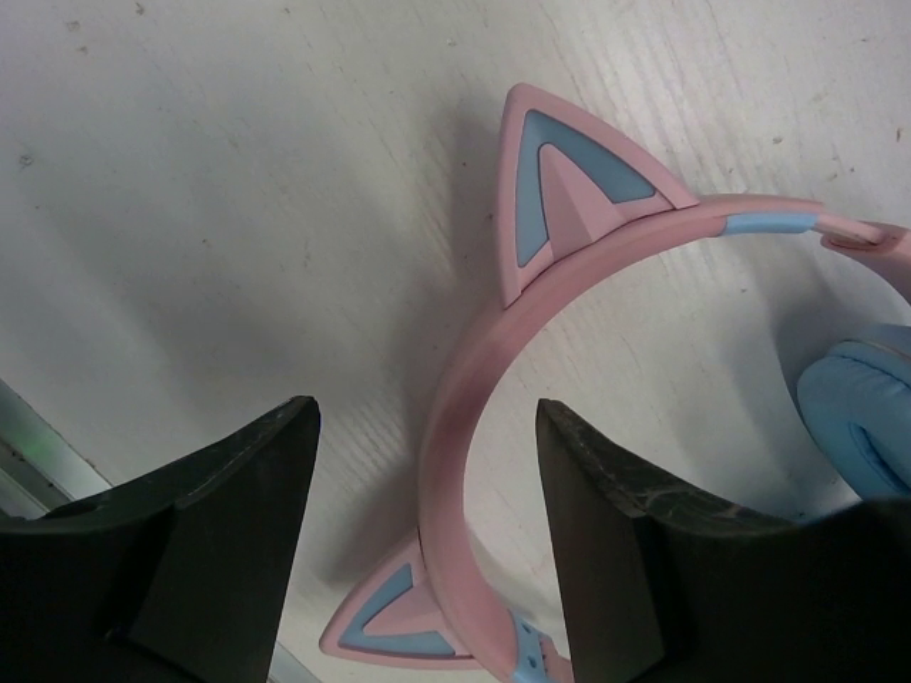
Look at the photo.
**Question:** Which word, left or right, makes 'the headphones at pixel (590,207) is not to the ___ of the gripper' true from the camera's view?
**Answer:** Left

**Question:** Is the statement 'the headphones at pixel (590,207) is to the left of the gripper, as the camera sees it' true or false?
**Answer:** False

